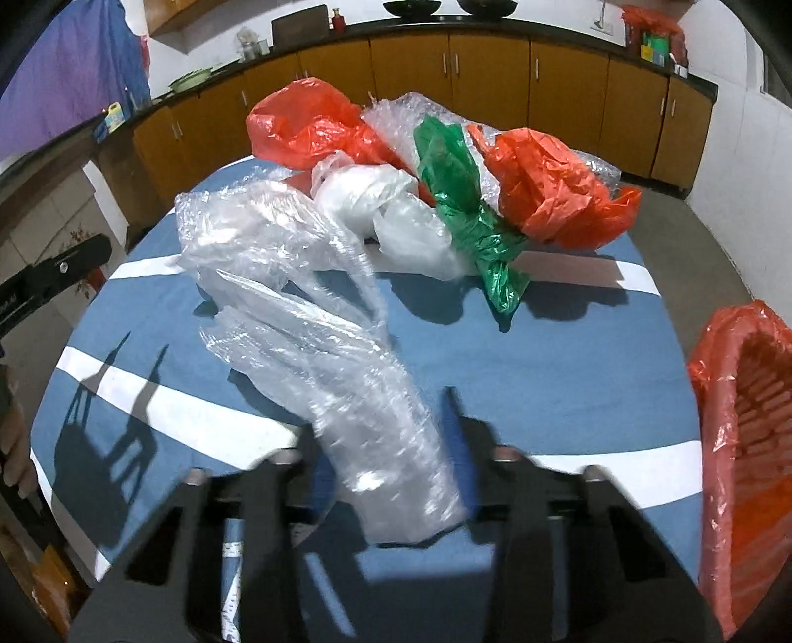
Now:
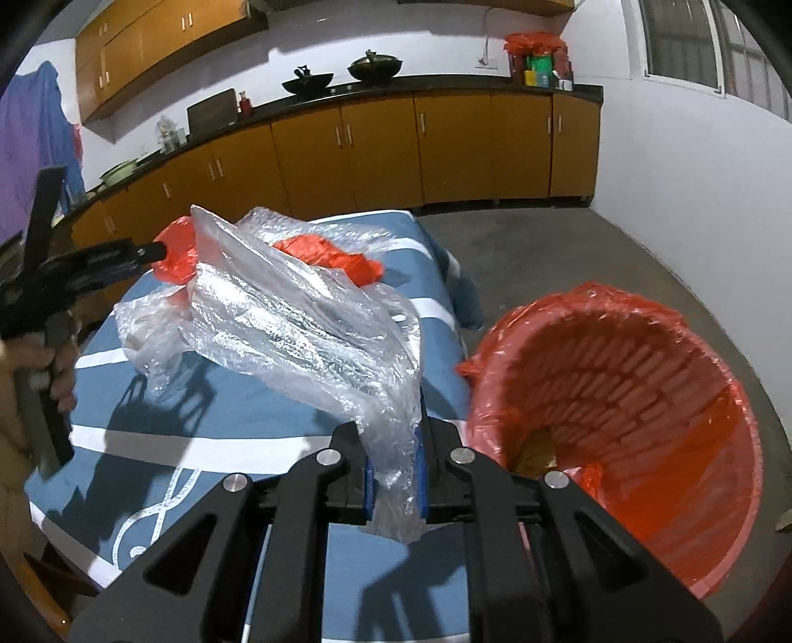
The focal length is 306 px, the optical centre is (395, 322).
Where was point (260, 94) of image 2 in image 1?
[353, 15]
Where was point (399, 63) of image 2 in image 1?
[514, 4]
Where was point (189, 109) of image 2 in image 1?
[274, 22]
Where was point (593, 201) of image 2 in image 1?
[690, 195]
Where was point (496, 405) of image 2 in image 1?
[732, 429]
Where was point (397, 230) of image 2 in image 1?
hidden
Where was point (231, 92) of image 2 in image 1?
[323, 8]
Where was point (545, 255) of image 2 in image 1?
[643, 236]
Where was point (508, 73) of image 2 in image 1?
[623, 42]
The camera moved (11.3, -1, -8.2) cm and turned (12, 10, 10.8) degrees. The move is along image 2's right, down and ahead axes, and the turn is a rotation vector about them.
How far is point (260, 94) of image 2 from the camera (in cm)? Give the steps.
Match in image 1: (353, 15)
Lens distortion: too large to triangulate
Depth ≈ 151.0 cm
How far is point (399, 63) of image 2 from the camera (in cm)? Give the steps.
Match in image 1: (514, 4)
Lens distortion: too large to triangulate
Depth ≈ 127.6 cm
